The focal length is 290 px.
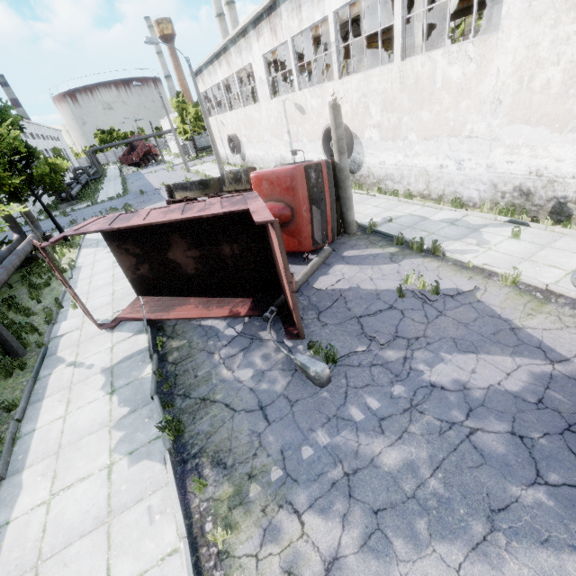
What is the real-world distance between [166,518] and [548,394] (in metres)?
6.48

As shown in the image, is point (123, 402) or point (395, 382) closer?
point (395, 382)

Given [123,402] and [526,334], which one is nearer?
[526,334]

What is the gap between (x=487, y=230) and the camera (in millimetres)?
9734

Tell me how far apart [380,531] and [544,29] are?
486 inches

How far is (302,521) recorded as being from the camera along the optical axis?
405 cm

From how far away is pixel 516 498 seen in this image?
3797 millimetres

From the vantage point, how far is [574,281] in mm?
6832

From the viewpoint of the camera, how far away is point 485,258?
841 cm

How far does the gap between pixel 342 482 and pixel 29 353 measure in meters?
10.3

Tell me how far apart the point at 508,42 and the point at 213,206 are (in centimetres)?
996

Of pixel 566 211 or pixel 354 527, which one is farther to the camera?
pixel 566 211

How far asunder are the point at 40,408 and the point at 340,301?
7.91 meters

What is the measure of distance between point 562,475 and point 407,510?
215 centimetres

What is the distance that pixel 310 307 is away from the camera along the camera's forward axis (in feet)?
26.5

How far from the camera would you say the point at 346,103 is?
1498 centimetres

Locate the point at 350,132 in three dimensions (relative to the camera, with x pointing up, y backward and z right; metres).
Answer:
(8.37, -15.52, 3.37)

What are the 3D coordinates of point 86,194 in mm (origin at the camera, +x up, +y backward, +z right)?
(12281, -37969, -26519)

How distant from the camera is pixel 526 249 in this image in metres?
8.38

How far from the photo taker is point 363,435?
16.0 feet

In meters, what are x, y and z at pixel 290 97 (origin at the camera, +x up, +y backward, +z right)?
(12.60, -19.06, 0.15)

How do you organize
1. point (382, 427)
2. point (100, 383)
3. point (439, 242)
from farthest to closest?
point (439, 242)
point (100, 383)
point (382, 427)

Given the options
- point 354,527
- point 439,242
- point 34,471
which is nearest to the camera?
point 354,527
